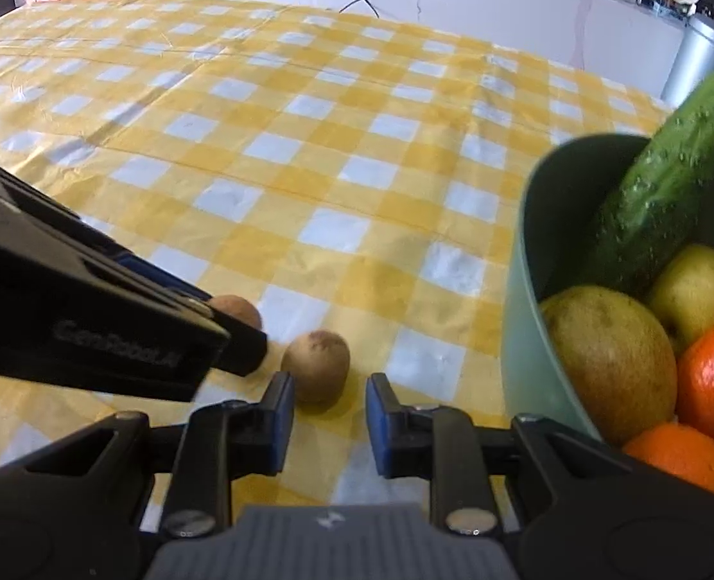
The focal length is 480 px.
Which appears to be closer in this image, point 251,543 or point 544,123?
point 251,543

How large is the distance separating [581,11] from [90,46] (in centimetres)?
148.4

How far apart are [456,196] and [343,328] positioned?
112mm

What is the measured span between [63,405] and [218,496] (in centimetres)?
14.4

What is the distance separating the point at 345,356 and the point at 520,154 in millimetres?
208

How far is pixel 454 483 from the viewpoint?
0.225 feet

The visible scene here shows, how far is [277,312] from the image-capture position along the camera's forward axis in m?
0.207

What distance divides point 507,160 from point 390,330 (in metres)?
0.161

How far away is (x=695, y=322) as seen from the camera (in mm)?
163

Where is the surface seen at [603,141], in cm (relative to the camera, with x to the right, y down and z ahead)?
(10.6, -6.2, 17.9)

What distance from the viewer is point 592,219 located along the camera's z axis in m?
0.185

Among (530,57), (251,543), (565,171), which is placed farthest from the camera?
(530,57)

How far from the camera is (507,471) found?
0.287 feet

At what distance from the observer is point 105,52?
374mm

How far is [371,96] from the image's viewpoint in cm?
33.5

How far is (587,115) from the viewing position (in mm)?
359

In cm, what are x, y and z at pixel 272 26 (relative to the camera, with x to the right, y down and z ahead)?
(-8.1, -25.8, 41.8)

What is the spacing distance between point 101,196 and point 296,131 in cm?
12.9

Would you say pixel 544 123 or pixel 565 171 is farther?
pixel 544 123

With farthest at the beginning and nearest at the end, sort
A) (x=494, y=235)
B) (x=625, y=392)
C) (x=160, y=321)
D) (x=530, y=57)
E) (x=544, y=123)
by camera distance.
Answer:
(x=530, y=57) > (x=544, y=123) > (x=494, y=235) > (x=625, y=392) > (x=160, y=321)

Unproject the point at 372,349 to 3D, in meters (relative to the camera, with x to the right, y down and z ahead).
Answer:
(0.006, 0.024, 0.199)

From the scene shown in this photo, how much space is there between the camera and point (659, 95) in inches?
52.87

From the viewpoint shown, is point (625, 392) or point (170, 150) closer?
point (625, 392)
